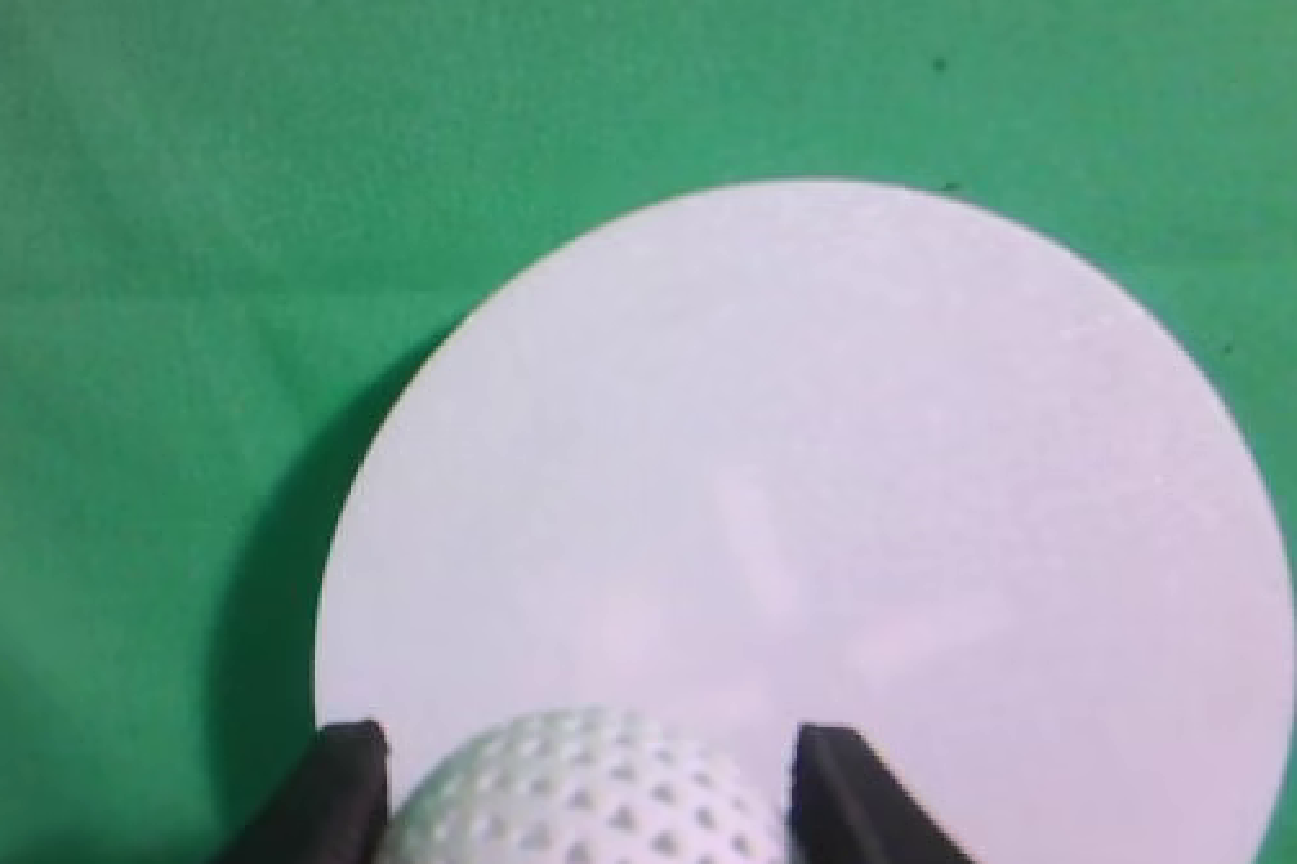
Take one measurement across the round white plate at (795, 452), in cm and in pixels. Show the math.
Physical span ≈ 11.6 cm
Opposite edges: (387, 423), (1294, 664)
Span in the image = √((1294 − 387)² + (664 − 423)²) = 938 px
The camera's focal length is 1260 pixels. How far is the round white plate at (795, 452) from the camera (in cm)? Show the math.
Distance = focal length × physical span / span in the image = 1260 × 11.6 / 938 = 15.6 cm
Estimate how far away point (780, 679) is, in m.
0.162
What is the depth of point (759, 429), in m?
0.159
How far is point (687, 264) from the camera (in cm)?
15.7
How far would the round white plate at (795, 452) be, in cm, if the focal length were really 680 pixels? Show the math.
Distance = focal length × physical span / span in the image = 680 × 11.6 / 938 = 8.4 cm
